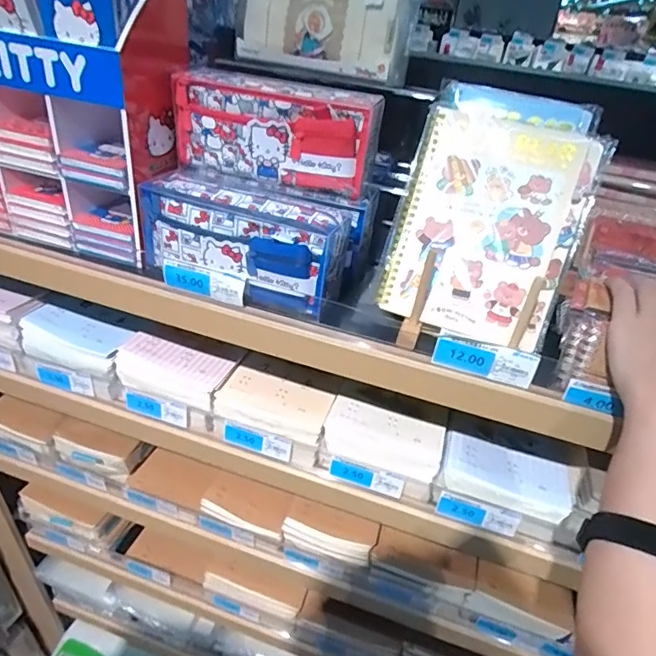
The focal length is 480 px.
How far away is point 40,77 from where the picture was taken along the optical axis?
1.606 feet

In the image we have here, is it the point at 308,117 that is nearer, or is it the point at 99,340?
the point at 308,117

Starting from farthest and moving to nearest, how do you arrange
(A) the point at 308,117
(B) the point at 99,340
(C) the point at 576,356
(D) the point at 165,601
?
(D) the point at 165,601, (B) the point at 99,340, (A) the point at 308,117, (C) the point at 576,356

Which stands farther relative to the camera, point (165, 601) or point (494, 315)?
point (165, 601)

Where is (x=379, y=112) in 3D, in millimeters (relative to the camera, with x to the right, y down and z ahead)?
(56, -233, 517)

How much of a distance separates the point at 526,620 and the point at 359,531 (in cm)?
25.8

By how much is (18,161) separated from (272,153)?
28.8 centimetres

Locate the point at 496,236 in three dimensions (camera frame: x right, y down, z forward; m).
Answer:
(0.168, -0.091, 0.475)

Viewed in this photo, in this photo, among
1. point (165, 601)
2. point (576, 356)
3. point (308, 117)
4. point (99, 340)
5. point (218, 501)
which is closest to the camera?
point (576, 356)

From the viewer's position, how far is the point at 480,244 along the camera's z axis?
48.2 centimetres

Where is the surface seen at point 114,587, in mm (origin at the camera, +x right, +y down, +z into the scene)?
(-466, 565, 1041)

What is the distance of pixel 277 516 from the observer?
734 millimetres

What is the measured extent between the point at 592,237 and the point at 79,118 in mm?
588

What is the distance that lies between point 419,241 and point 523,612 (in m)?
0.547

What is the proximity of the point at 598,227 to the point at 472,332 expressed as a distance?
8.51 inches

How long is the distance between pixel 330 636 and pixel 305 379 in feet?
1.725

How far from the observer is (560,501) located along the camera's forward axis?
0.559 metres

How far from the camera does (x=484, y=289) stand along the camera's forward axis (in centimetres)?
48.0

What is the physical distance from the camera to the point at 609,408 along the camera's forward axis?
447 mm

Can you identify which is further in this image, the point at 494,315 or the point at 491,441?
the point at 491,441

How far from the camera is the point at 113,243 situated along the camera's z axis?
1.854 ft

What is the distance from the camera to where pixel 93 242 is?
57.2 cm

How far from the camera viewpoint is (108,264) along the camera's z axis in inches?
22.77
